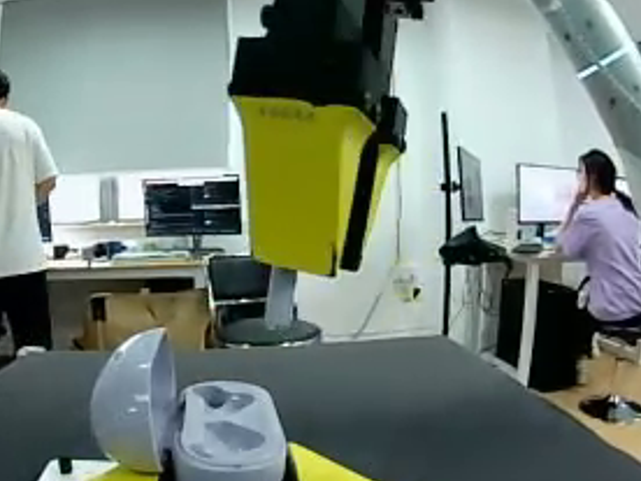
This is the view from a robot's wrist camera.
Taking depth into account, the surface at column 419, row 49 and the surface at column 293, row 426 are 3.08m apart.
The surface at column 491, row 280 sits 2.82m from the camera.
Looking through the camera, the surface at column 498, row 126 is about 3.05m away.
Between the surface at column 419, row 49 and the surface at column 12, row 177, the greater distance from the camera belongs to the surface at column 419, row 49.
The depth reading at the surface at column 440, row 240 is 3.15m.
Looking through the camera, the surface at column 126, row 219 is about 2.78m away.
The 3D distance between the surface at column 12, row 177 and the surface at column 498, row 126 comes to 2.81m.
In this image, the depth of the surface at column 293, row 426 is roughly 0.45m.
